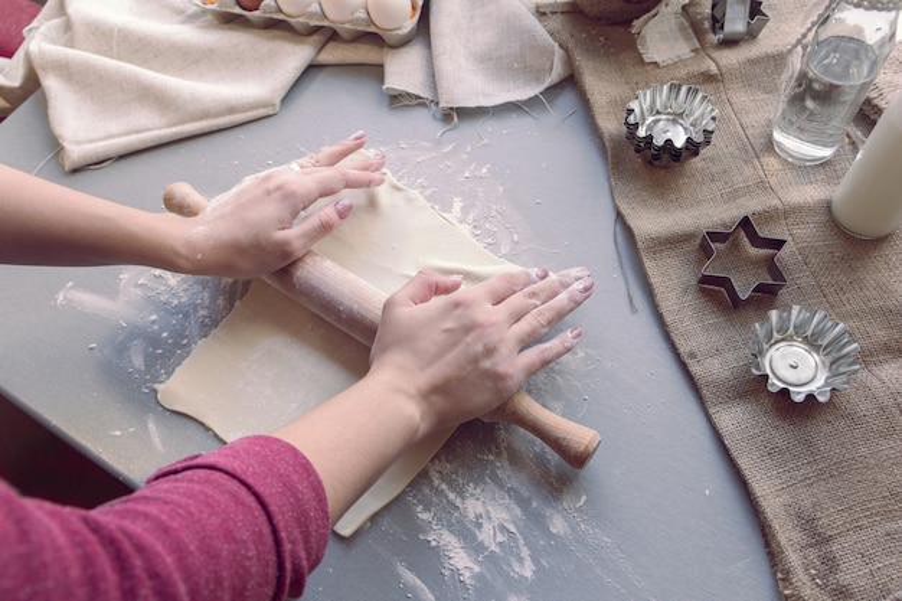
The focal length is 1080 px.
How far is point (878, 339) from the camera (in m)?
0.824
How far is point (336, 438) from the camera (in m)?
0.721
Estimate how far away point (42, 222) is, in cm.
79.8
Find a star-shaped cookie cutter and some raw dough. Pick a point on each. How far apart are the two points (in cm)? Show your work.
Star-shaped cookie cutter: pixel (755, 244), depth ≈ 87.4 cm
Raw dough: pixel (310, 348), depth ≈ 83.3 cm
Offset across the image ≈ 36.3 cm
Depth offset = 87.4 - 83.3 = 4.1 cm
Straight-line distance = √(offset across the image² + depth offset²) = √(36.3² + 4.1²) = 36.5 cm
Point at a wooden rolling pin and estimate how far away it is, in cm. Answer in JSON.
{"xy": [366, 316], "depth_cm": 80.2}
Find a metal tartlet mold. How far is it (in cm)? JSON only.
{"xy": [803, 353], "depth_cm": 82.5}
